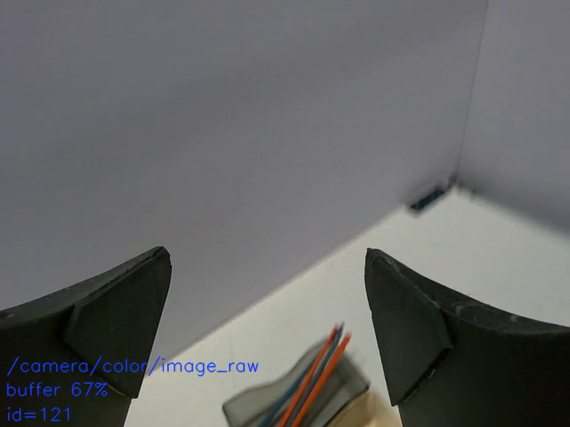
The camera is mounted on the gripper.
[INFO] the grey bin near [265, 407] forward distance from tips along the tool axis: 10 millimetres
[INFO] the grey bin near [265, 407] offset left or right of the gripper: 11 millimetres left
